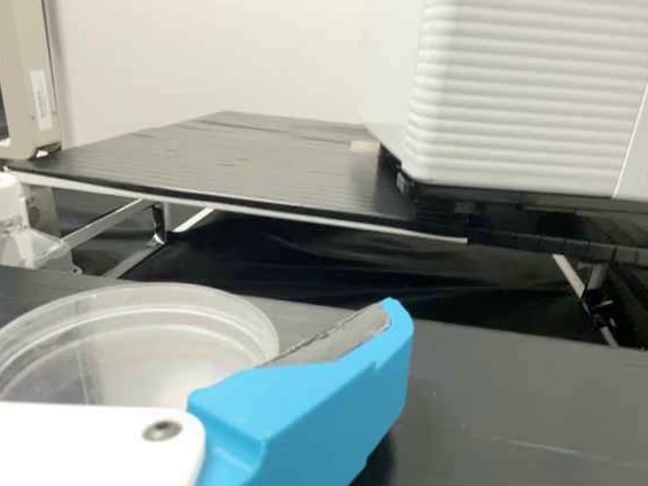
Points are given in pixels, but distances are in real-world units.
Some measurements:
As the crow flies, pixel column 537, row 449 to pixel column 632, row 6 is two hundred sixty millimetres.
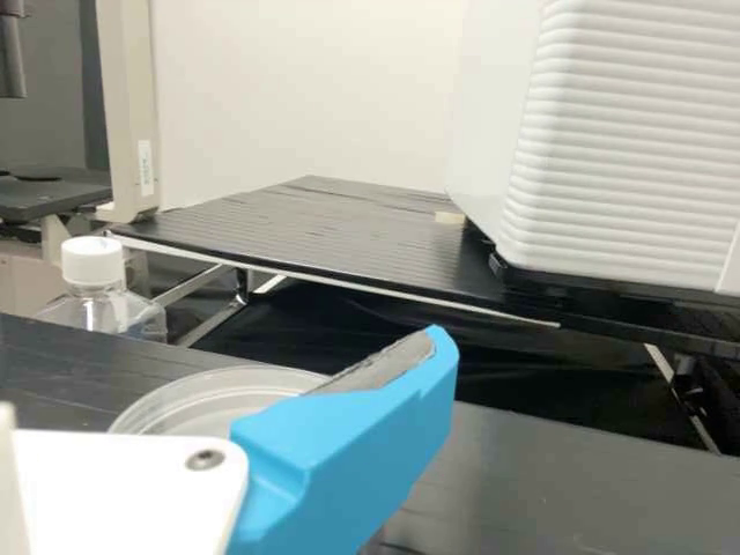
As the crow flies, pixel column 673, row 391 to pixel column 542, row 265 is five hundred forty-six millimetres.
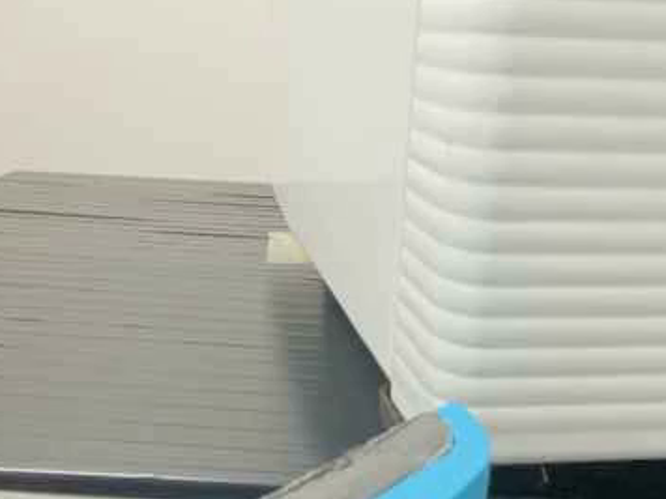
As the crow flies, pixel column 623, row 367 to pixel column 70, row 111 is nine hundred sixty-two millimetres.
